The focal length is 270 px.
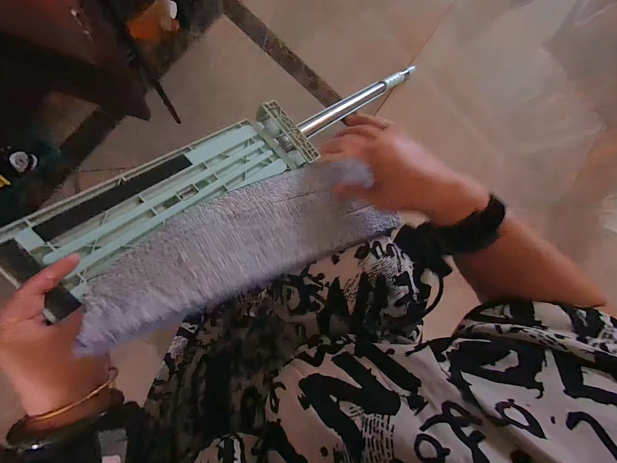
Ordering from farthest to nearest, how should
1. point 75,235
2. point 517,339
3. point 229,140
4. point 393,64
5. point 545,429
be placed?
point 393,64 > point 229,140 > point 75,235 > point 517,339 > point 545,429

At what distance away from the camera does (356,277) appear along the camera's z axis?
312mm

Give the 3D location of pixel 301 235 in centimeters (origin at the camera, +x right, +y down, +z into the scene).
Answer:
(-0.7, 0.4, 27.2)

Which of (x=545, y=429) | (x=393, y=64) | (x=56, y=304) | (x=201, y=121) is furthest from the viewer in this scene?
(x=393, y=64)

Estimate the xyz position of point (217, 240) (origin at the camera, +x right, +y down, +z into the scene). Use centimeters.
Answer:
(-8.3, 0.9, 24.4)

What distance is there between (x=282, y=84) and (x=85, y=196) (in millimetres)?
598

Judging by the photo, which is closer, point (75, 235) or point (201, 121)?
point (75, 235)

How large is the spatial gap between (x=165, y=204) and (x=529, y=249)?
42.0 centimetres

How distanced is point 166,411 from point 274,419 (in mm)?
212

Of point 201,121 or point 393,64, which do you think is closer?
point 201,121

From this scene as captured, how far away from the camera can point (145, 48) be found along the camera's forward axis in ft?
1.922

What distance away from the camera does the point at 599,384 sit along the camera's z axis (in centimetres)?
17.5

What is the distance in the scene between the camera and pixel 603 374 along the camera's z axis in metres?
0.180

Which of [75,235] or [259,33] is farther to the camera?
[259,33]

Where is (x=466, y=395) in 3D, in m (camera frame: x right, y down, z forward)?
(0.109, 0.113, 0.184)

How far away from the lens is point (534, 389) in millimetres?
181

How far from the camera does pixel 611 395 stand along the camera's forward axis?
16.7cm

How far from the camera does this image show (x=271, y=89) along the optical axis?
0.722m

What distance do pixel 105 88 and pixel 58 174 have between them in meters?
0.204

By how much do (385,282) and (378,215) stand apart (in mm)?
82

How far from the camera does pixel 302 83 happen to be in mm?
755

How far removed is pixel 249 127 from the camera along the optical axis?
16.42 inches

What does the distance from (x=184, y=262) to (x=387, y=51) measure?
0.933m
